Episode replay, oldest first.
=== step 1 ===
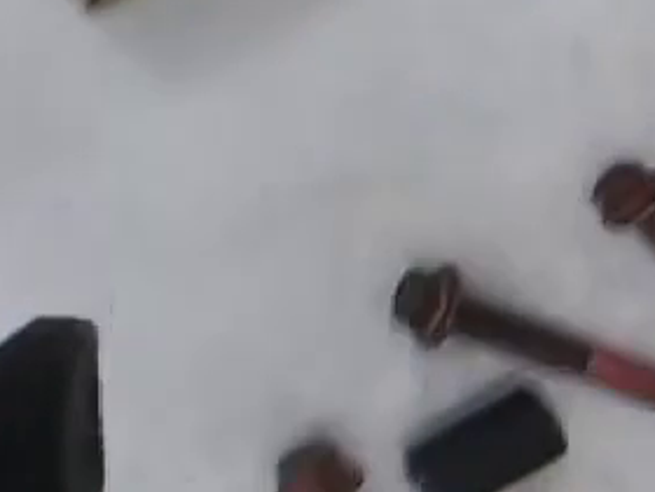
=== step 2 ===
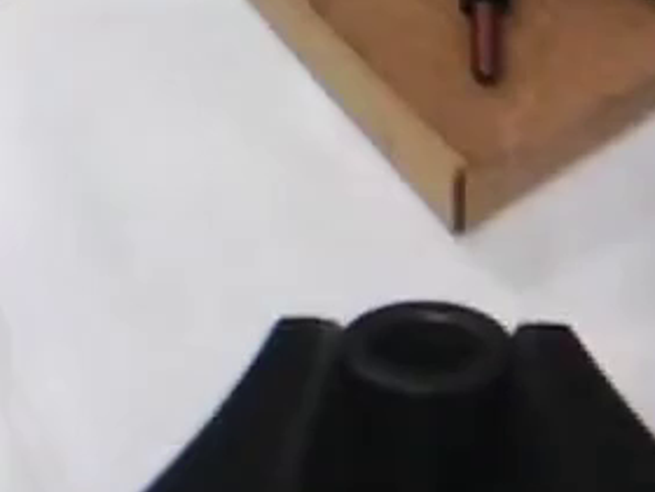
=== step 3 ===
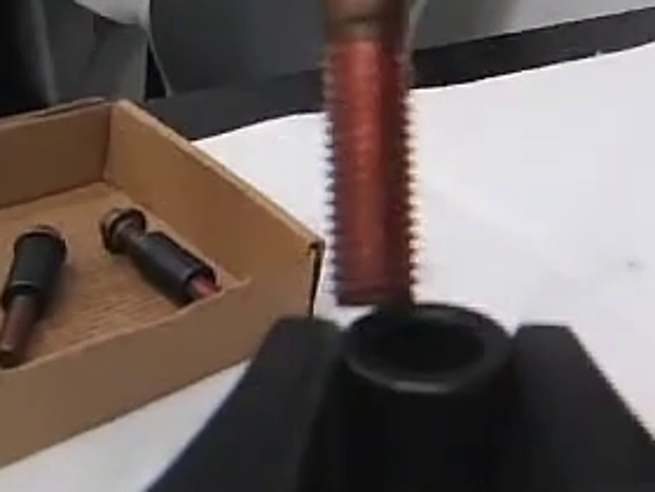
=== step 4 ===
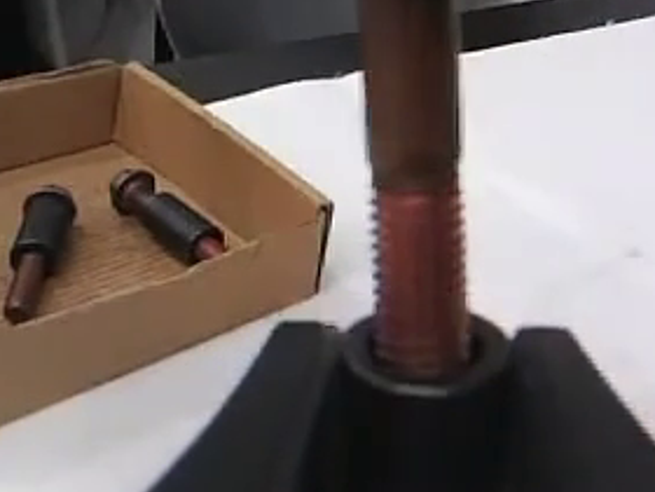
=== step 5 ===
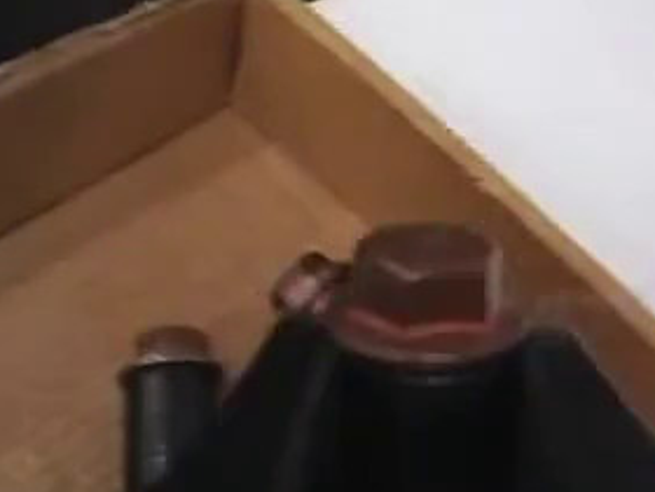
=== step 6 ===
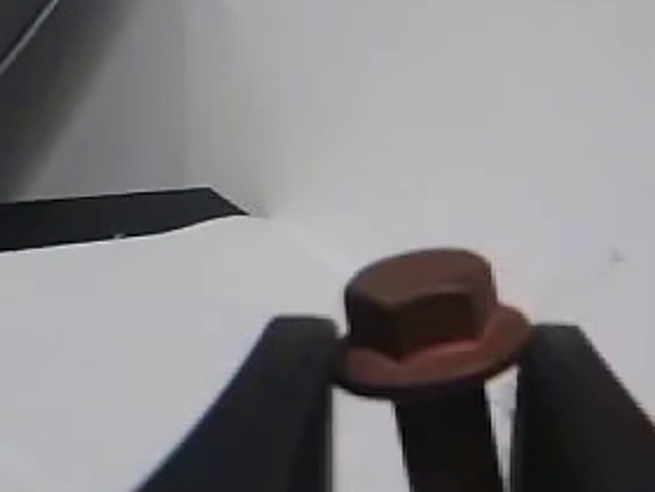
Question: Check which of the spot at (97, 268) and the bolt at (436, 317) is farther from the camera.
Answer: the spot at (97, 268)

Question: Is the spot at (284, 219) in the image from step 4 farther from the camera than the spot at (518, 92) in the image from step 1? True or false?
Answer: true

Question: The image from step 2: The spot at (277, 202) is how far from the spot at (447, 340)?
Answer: 25.4 cm

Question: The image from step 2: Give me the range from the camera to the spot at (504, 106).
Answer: 37.6 cm

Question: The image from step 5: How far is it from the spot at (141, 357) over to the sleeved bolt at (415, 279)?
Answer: 14.4 cm

